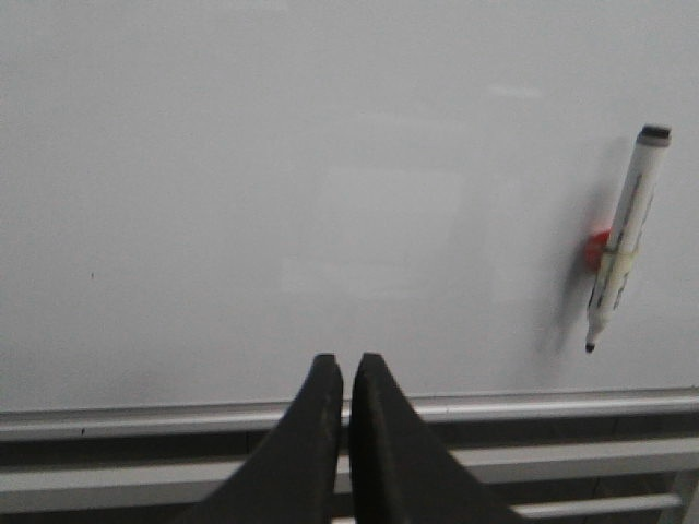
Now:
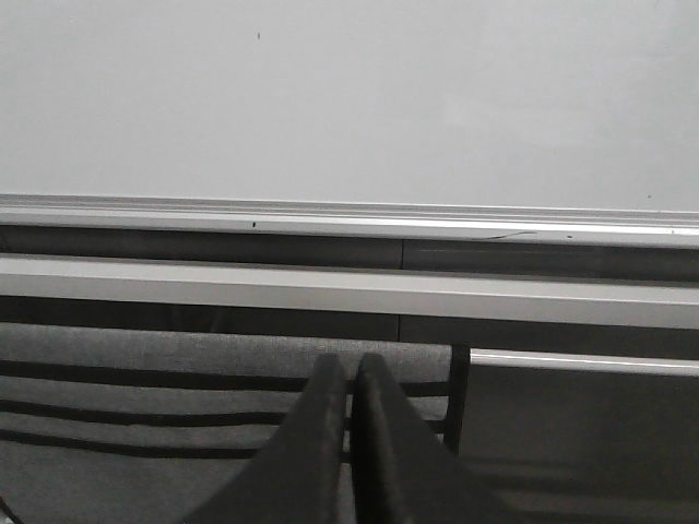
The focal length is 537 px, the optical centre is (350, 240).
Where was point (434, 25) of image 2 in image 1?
[249, 265]
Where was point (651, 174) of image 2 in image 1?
[426, 367]
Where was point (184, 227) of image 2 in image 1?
[8, 439]
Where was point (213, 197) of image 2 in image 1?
[41, 408]
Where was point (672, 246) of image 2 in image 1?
[450, 421]
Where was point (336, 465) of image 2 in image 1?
on the gripper
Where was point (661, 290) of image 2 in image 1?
hidden
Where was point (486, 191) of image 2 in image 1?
hidden
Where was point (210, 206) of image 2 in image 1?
[37, 417]
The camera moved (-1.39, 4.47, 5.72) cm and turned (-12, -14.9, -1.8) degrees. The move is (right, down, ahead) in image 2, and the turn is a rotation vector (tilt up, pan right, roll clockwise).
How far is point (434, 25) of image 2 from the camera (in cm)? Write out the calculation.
Same point in image 1: (249, 265)
Lens distortion: small
With the camera's turn undone = (249, 265) rotated by (12, 14.9, 1.8) degrees = (391, 151)
Shift in y = 151 − 25 = 126 px
Pixels from centre = 151 − 240 = -89 px
Depth = (focal length × move down − pixels from centre × move ahead) ÷ shift = (537 × 4.47 − (-89) × 5.72) ÷ 126 = (2400.39 − (-509.08)) ÷ 126 = 2909.47 ÷ 126 = 23.1 cm
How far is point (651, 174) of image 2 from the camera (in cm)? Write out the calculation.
Same point in image 1: (426, 367)
Lens distortion: small
With the camera's turn undone = (426, 367) rotated by (12, 14.9, 1.8) degrees = (571, 261)
Shift in y = 261 − 174 = 87 px
Pixels from centre = 261 − 240 = 21 px
Depth = (focal length × move down − pixels from centre × move ahead) ÷ shift = (537 × 4.47 − 21 × 5.72) ÷ 87 = (2400.39 − 120.12) ÷ 87 = 2280.27 ÷ 87 = 26.2 cm
